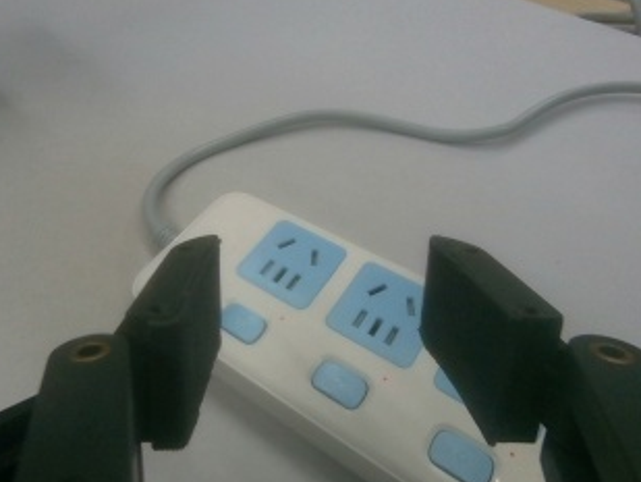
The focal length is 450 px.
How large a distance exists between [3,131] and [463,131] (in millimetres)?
289

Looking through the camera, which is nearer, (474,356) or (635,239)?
(474,356)

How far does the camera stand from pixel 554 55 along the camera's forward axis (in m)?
0.328

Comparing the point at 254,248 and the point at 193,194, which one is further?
the point at 193,194

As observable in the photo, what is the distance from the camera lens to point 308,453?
6.42 inches

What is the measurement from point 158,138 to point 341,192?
0.392 feet

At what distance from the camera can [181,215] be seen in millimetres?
233

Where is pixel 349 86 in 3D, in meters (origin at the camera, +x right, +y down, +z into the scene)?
(0.019, -0.104, 0.304)

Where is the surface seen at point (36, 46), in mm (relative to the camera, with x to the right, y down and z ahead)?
(-227, -155, 339)

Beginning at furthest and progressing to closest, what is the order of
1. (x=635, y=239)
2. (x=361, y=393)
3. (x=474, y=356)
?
(x=635, y=239) > (x=361, y=393) > (x=474, y=356)

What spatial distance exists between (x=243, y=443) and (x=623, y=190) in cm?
22.8

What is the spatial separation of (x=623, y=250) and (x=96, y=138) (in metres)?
0.294

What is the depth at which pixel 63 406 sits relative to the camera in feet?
0.178

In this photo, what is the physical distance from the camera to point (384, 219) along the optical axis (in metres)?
0.234

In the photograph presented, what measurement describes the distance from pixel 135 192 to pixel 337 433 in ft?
0.564

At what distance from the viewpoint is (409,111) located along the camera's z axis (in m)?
0.288

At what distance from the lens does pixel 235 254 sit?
0.595 feet

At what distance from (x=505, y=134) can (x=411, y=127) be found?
0.177ft

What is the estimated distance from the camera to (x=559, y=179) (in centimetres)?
25.3

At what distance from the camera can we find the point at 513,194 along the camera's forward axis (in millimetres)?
246

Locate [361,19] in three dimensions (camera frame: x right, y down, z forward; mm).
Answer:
(32, -175, 359)

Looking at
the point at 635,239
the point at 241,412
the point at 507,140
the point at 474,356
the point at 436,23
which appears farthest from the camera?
the point at 436,23

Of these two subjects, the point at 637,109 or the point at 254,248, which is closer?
the point at 254,248
